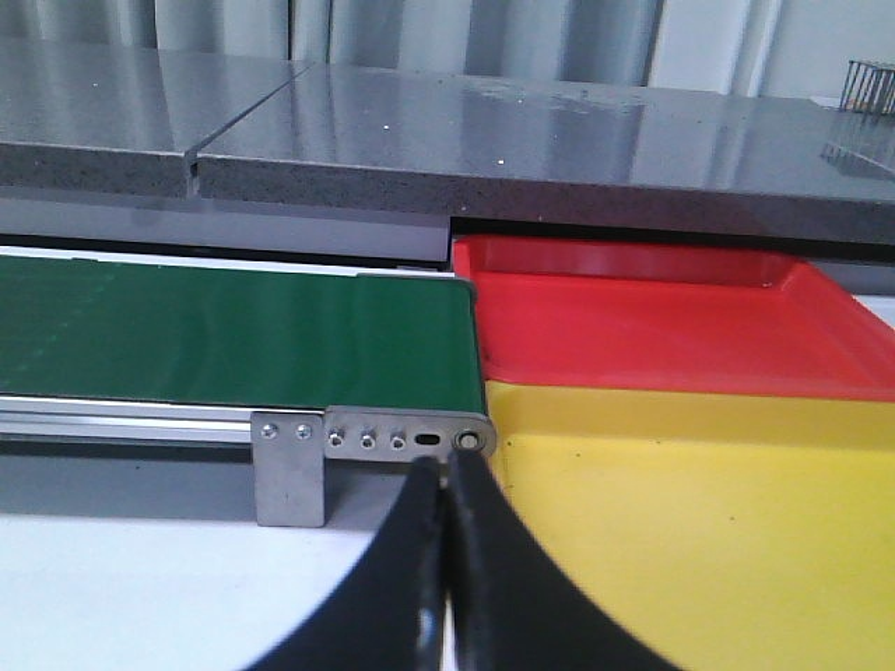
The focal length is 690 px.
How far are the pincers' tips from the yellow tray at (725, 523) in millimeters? Around 297 mm, I'd say.
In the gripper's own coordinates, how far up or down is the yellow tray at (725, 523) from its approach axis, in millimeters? You'd move 157 mm down.
